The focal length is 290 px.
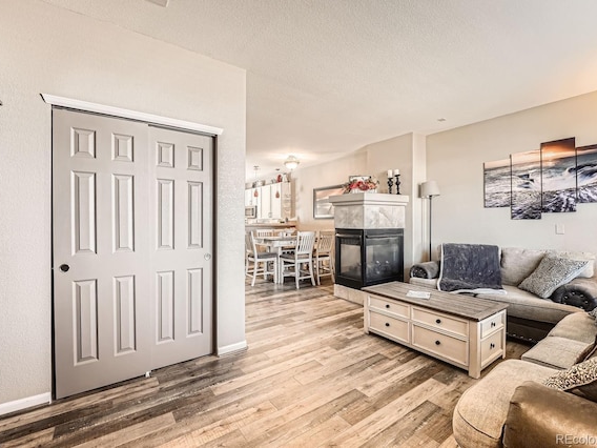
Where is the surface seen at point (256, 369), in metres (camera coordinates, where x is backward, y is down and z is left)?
(-2.38, 1.22, 0.35)

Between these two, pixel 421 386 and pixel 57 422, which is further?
pixel 421 386

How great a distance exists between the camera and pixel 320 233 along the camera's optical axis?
650 centimetres

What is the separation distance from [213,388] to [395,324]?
70.8 inches

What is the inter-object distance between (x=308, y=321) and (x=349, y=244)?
5.24 feet

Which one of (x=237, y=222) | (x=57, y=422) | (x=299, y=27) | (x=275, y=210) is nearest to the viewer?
(x=57, y=422)

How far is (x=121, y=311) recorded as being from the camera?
2.13 m

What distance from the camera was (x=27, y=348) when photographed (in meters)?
1.80

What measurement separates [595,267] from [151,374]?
471cm

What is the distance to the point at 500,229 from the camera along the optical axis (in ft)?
13.4

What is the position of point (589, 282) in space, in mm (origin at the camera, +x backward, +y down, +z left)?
(-2915, 571, -2837)

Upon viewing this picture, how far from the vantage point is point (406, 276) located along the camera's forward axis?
487 centimetres

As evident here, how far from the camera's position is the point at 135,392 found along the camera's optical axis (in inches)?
79.5

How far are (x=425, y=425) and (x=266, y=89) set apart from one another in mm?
3276

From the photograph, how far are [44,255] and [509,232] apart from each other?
506 cm

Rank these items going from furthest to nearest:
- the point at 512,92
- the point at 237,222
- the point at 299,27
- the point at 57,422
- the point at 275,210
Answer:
the point at 275,210
the point at 512,92
the point at 237,222
the point at 299,27
the point at 57,422

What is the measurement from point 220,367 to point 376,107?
3470mm

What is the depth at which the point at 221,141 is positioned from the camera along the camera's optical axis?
2.60 meters

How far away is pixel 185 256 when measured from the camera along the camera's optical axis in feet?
7.99

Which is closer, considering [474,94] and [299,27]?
[299,27]

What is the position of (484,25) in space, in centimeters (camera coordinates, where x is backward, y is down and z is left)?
(-219, -148, -138)

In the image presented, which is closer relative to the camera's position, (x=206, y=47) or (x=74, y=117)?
(x=74, y=117)

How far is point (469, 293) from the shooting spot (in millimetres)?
3305
